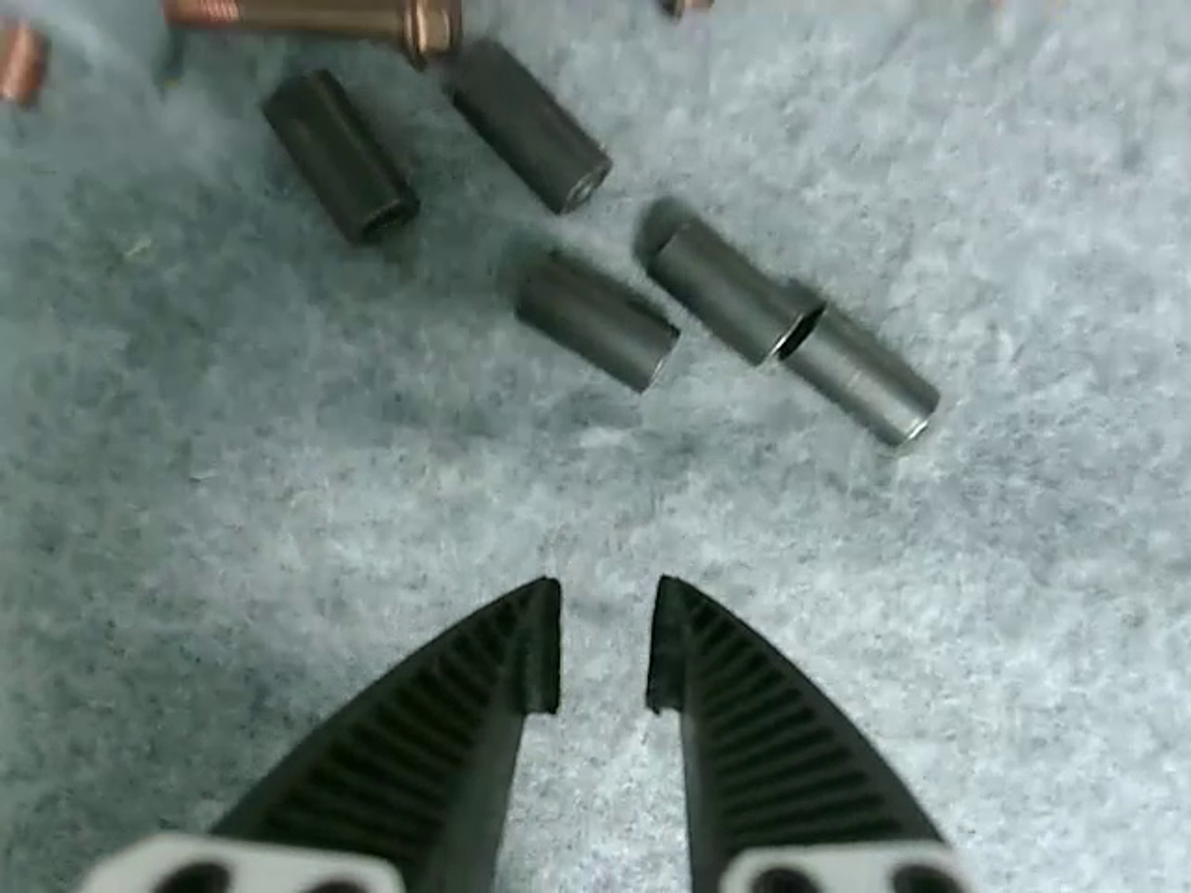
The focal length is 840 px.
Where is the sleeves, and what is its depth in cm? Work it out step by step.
Pixel: (596, 322)
Opposite edges: (523, 271), (663, 359)
Span in pixels = √((663 - 523)² + (359 - 271)²) = 165 px
True span ≈ 3.7 cm
Distance from the camera = focal length × true span / span in pixels = 840 × 3.7 / 165 = 18.8 cm
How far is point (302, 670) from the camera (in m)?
0.193
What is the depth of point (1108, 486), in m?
0.205
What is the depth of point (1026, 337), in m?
0.205
